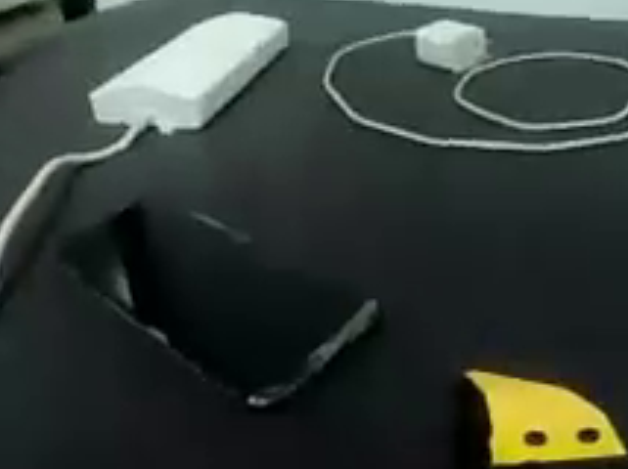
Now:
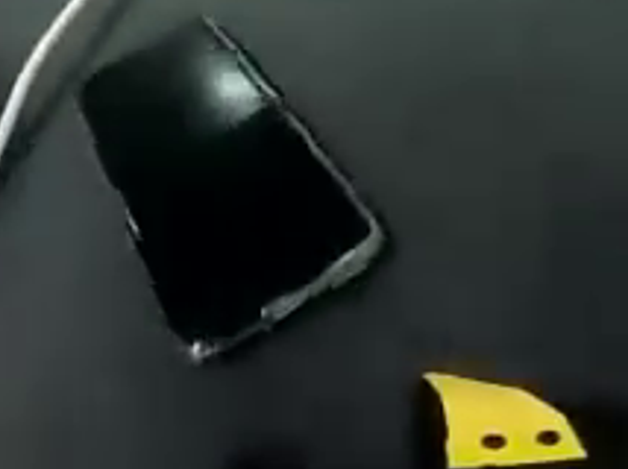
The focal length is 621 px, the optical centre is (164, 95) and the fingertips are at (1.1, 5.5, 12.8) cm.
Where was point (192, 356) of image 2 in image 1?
[249, 404]
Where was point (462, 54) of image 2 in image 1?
[375, 205]
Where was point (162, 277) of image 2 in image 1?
[200, 356]
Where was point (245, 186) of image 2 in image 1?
[249, 291]
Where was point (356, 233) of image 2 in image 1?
[355, 303]
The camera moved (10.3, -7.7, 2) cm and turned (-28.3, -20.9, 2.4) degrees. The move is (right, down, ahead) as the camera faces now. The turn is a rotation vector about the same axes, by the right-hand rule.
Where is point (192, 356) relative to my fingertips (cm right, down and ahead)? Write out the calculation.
Same point in image 1: (249, 404)
Lens distortion: large, but it mostly cancels out here
Corrected for the turn = (249, 404) rotated by (28.3, 20.9, -2.4) degrees = (490, 79)
Shift in x = 490 - 192 = 298 px
Pixels from centre = 490 - 164 = 326 px
Depth = (focal length × move right - pixels from centre × move ahead) / shift = (621 × 10.3 - 326 × 2) / 298 = (6396.3 - 652) / 298 = 5744.3 / 298 = 19.3 cm
Right of the camera ≈ 0.9 cm
Down from the camera ≈ 8.7 cm
From the fingertips = (right, down, depth) - fingertips = (0.9, 8.7, 19.3) - (1.1, 5.5, 12.8) = (-0.2, 3.2, 6.5) cm
Between the fingers? no
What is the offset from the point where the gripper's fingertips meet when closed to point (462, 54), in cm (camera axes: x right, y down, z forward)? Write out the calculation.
Same point in image 1: (375, 205)
Lens distortion: large, but it mostly cancels out here
Corrected for the turn = (375, 205) rotated by (28.3, 20.9, -2.4) degrees = (700, -143)
Shift in x = 700 - 462 = 238 px
Pixels from centre = 700 - 164 = 536 px
Depth = (focal length × move right - pixels from centre × move ahead) / shift = (621 × 10.3 - 536 × 2) / 238 = (6396.3 - 1072) / 238 = 5324.3 / 238 = 22.4 cm
Right of the camera ≈ 11.7 cm
Down from the camera ≈ -1.6 cm
From the fingertips = (right, down, depth) - fingertips = (11.7, -1.6, 22.4) - (1.1, 5.5, 12.8) = (10.6, -7.1, 9.6) cm
Between the fingers? no
